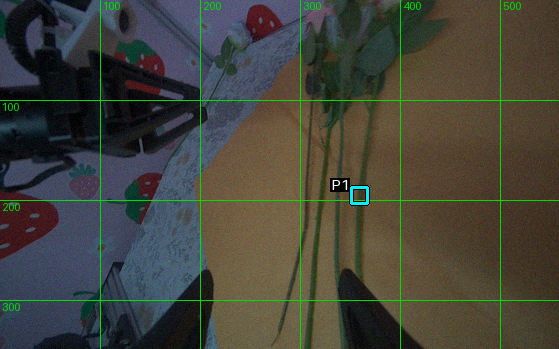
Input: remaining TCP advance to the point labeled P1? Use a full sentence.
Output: Ignoring sideways offset, the point labeled P1 is ahead of the fingertips along the gripper's pointing direction by 0.128 m.
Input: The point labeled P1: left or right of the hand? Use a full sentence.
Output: Compared with the jaws, the point labeled P1 is off to the right.
